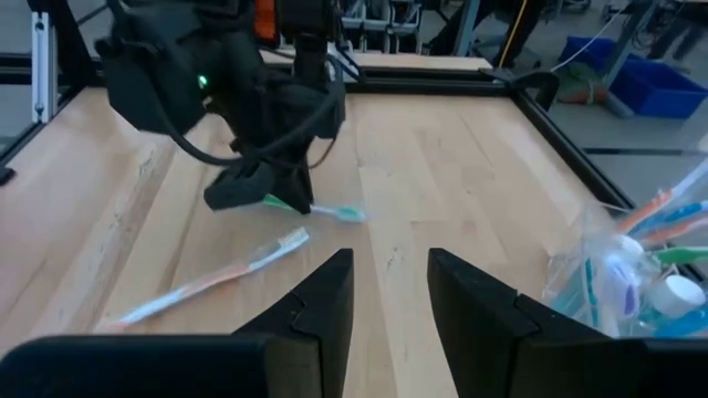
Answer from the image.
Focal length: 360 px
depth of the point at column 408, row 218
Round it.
40 cm
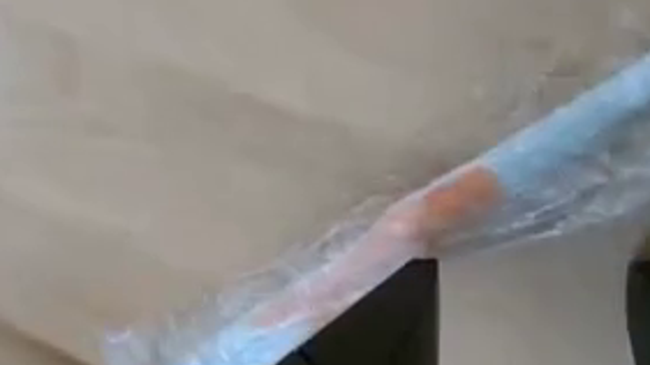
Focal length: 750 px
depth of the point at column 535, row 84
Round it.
9 cm
